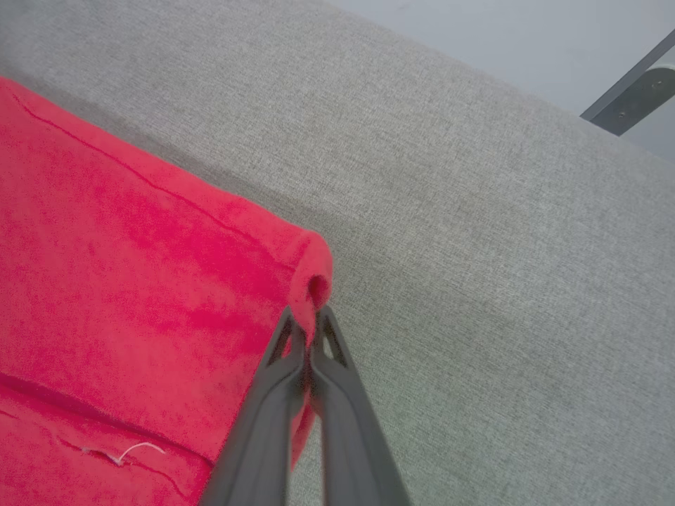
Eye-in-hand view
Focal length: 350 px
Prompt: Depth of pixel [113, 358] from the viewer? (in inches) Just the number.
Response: 5.9

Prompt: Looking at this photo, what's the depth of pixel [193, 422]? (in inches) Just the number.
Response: 5.7

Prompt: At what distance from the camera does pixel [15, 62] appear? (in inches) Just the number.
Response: 7.7

